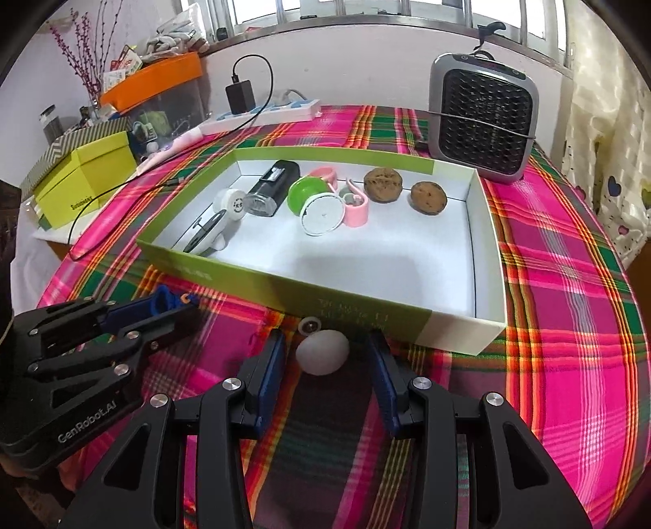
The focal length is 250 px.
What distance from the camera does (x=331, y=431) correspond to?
3.91 inches

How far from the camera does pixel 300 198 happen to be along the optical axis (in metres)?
0.172

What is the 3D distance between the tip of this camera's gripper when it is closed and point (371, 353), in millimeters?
31

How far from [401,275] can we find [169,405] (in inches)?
5.46

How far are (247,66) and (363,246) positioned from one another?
1.953ft

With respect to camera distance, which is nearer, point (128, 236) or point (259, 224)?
point (259, 224)

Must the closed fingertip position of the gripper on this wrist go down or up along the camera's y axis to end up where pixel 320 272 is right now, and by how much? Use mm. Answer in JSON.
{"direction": "up", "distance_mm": 37}

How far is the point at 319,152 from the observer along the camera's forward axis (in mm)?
206

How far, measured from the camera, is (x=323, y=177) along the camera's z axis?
198mm

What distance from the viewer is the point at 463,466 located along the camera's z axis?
7.8 cm

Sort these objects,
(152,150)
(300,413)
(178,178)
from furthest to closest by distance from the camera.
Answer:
1. (152,150)
2. (178,178)
3. (300,413)

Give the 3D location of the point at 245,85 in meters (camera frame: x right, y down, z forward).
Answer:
(-0.148, -0.357, 0.361)

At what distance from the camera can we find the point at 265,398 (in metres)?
0.075

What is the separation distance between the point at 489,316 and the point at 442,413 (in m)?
0.068

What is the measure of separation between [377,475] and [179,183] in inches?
14.02

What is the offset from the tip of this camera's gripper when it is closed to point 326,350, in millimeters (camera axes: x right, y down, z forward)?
(0, -3, -24)

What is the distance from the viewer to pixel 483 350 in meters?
0.113

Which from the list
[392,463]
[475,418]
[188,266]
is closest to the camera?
[475,418]

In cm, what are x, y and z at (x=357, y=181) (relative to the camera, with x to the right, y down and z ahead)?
(3.1, -8.3, 21.5)

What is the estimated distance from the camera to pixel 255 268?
0.166 m

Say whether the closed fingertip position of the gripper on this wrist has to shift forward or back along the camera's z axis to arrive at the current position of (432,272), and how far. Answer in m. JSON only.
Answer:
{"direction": "forward", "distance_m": 0.019}

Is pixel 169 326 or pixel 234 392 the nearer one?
pixel 234 392

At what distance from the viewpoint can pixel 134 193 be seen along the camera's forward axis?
29.6cm

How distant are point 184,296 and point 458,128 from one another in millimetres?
268

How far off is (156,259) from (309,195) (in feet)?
0.404

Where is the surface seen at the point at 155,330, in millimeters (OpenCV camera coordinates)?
(-89, 30, 107)

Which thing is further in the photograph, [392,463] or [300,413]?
[300,413]
